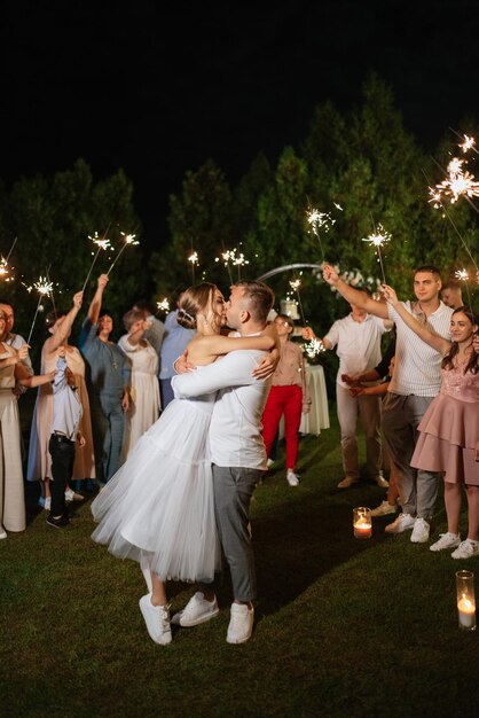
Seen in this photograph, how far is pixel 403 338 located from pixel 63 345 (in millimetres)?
3361

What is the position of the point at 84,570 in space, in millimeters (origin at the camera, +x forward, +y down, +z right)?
(5891, 1676, -1231)

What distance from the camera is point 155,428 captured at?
4.66 metres

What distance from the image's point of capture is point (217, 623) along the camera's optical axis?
4.82 meters

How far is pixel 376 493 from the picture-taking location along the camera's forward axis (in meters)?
8.12

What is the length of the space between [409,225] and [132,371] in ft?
34.6

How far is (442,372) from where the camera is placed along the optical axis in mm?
6125

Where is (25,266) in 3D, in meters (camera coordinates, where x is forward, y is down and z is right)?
(22.47, -2.79, -6.46)

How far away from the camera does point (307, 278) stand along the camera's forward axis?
18.0 metres

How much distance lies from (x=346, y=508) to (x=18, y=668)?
408 cm

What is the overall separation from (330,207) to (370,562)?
13668mm

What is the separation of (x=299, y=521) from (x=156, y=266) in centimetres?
1551

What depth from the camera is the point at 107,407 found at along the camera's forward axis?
8336mm

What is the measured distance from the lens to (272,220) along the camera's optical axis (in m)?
18.7

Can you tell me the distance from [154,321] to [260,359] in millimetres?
7315

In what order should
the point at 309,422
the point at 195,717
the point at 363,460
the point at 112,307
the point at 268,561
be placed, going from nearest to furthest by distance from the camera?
the point at 195,717 → the point at 268,561 → the point at 363,460 → the point at 309,422 → the point at 112,307

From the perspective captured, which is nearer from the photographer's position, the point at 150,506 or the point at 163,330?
the point at 150,506

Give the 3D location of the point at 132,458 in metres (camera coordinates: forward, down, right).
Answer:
(4.70, 0.63, -0.68)

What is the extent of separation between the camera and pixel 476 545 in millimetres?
5910

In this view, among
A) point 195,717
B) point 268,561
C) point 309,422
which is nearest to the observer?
point 195,717

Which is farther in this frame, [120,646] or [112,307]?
[112,307]

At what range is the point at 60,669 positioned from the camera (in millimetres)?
4258
